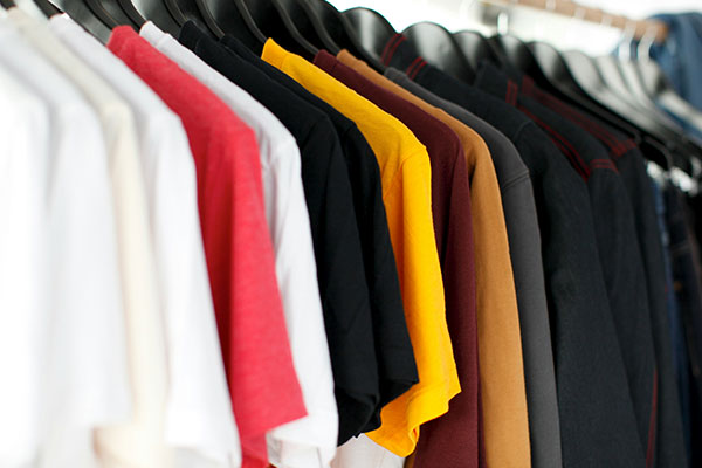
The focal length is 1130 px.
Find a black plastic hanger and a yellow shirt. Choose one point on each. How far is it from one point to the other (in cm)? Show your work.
Black plastic hanger: at (570, 87), depth ≈ 168.0 cm
Yellow shirt: at (405, 247), depth ≈ 113.0 cm
Offset in the image plane ≈ 35.7 cm
Depth offset = 168.0 − 113.0 = 55.0 cm
Total distance = √(offset in the image plane² + depth offset²) = √(35.7² + 55.0²) = 65.6 cm
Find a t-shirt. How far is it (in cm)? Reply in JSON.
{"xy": [176, 263], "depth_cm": 94.7}
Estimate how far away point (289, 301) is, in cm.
101.8
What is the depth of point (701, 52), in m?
1.864
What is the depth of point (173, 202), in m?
0.955
